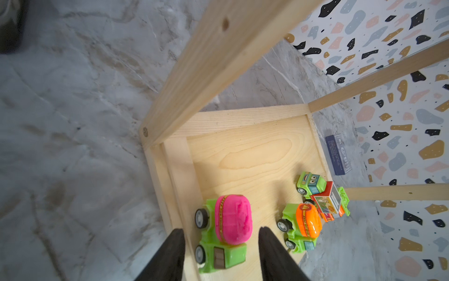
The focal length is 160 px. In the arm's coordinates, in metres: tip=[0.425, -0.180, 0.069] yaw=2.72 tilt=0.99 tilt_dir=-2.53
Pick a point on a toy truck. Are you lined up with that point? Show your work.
Toy truck: pixel (223, 219)
Where the gripper would land if lowered straight down: (207, 231)
Gap right in the picture ≈ 0.004 m
Gap up in the picture ≈ 0.008 m
Picture right, in the arm's axes = (cos(yaw), sin(yaw)) = (cos(2.72), sin(2.72)) = (-0.912, 0.409)
Picture up, in the arm's axes = (-sin(yaw), cos(yaw)) = (-0.409, -0.912)
Move = gap right × picture right + gap up × picture up = 0.004 × (-0.912, 0.409) + 0.008 × (-0.409, -0.912) = (-0.007, -0.006) m
Goal = tip + move = (0.425, -0.180) + (-0.007, -0.006) = (0.418, -0.186) m
Length of the move = √((-0.007)² + (-0.006)²) = 0.009 m
Lined up (within 0.02 m)? 0.009 < 0.02, so yes
